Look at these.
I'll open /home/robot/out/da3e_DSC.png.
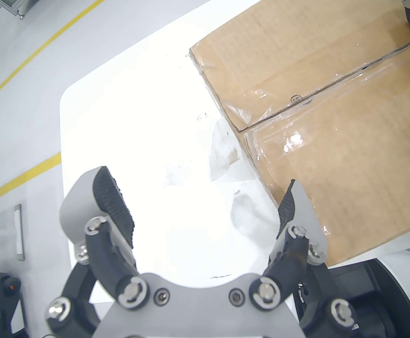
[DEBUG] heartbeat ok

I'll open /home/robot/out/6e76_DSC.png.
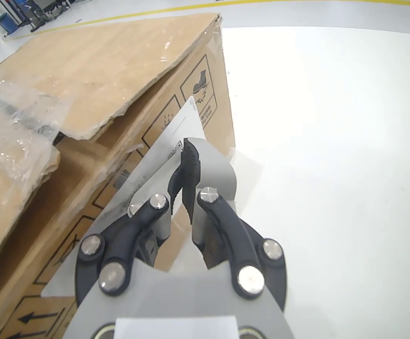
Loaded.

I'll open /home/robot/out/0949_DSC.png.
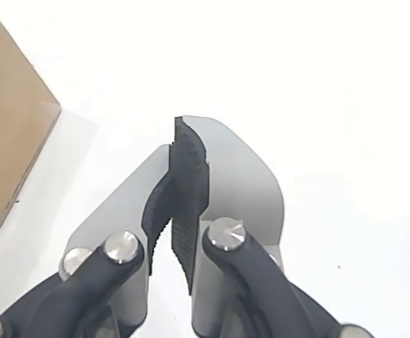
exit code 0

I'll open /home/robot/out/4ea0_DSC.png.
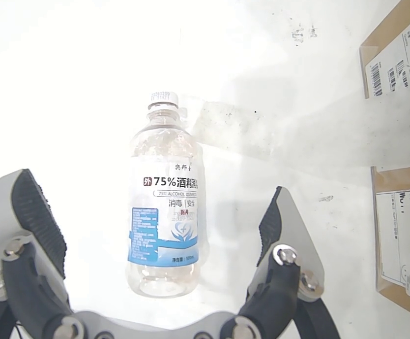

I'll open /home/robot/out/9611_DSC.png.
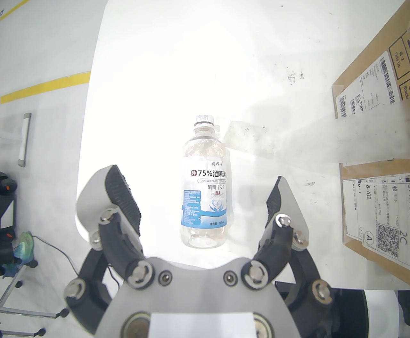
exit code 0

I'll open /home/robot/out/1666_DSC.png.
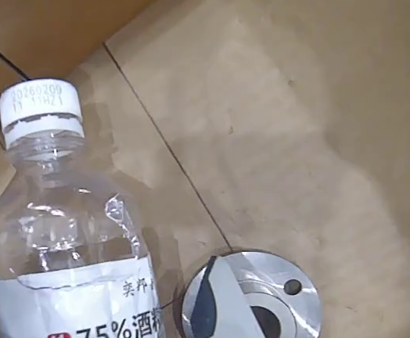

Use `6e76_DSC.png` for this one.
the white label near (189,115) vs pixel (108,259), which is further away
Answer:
the white label near (189,115)
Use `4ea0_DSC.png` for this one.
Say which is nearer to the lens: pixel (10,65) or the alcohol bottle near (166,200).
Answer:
the alcohol bottle near (166,200)
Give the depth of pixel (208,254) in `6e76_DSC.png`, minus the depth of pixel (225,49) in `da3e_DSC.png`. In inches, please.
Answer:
-3.5 inches
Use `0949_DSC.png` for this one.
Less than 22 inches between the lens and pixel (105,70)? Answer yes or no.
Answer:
yes
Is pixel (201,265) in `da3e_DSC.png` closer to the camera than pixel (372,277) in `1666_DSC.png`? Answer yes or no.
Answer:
no
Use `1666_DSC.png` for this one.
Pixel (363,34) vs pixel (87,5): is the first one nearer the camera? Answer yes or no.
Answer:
no
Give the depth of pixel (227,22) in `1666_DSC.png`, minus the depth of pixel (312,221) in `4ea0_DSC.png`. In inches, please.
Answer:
-2.3 inches
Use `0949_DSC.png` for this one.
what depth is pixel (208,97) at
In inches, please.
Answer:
12.2 inches
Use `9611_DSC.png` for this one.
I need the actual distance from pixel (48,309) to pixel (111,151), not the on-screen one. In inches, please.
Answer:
70.8 inches
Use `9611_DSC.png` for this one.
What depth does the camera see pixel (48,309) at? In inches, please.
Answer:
43.0 inches
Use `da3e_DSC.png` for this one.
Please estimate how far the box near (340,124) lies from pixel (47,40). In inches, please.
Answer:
107.9 inches
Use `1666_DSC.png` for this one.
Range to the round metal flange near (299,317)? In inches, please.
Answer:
6.6 inches
